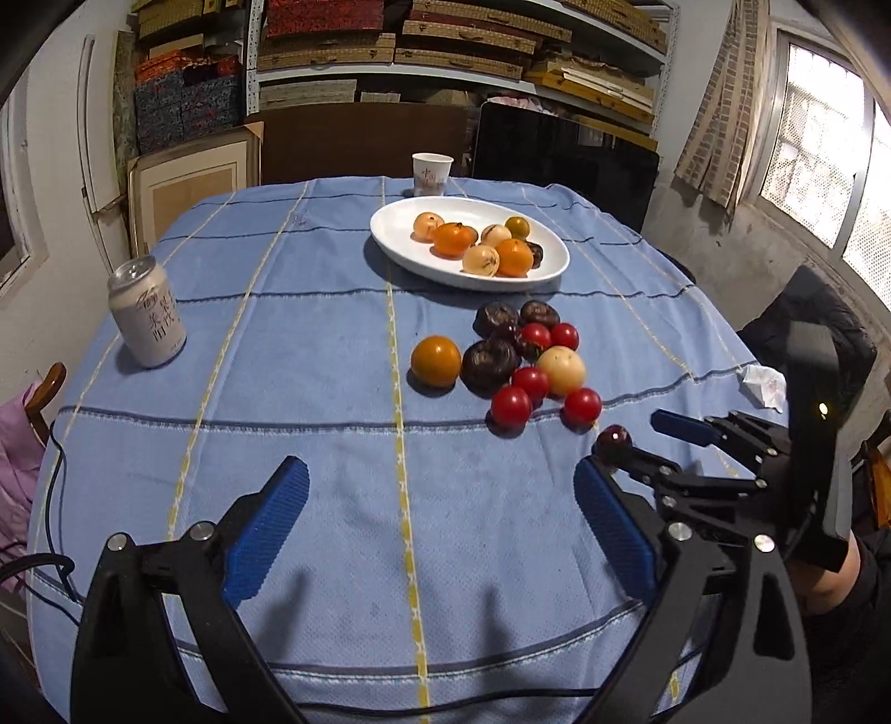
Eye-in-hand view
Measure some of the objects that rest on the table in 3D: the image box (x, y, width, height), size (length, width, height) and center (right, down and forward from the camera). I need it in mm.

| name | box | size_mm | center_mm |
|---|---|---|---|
| red cherry tomato | [491, 385, 41, 43] | [28, 23, 23] | [46, 36, 240] |
| red cherry tomato | [563, 388, 40, 37] | [28, 22, 22] | [105, 37, 250] |

